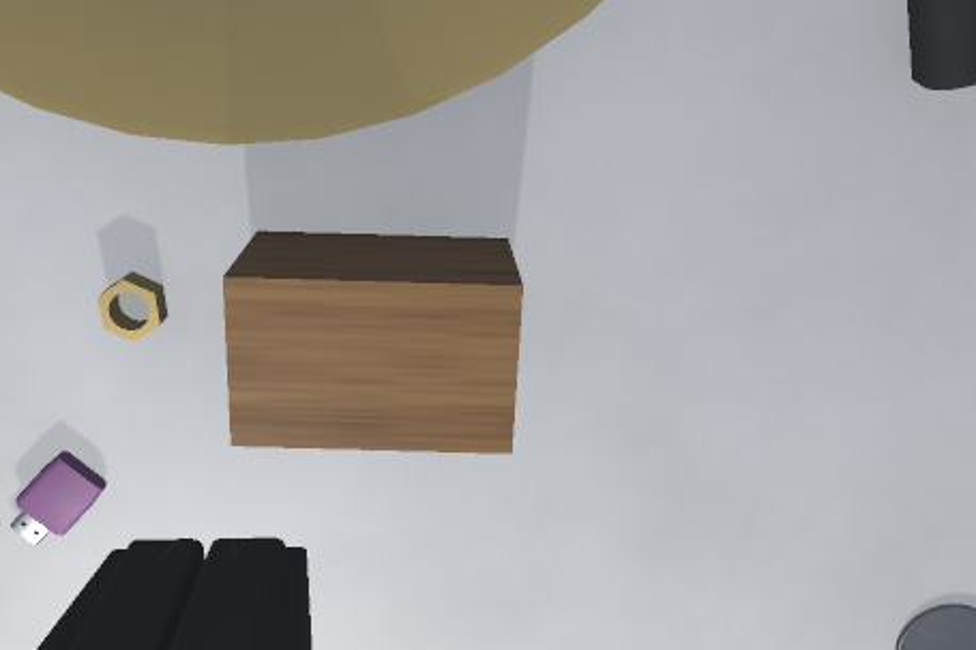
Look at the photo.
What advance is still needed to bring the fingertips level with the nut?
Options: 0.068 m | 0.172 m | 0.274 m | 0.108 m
0.108 m
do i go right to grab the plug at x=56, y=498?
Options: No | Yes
No
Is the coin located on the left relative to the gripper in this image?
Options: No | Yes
No
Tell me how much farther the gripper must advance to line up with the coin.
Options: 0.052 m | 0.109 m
0.109 m
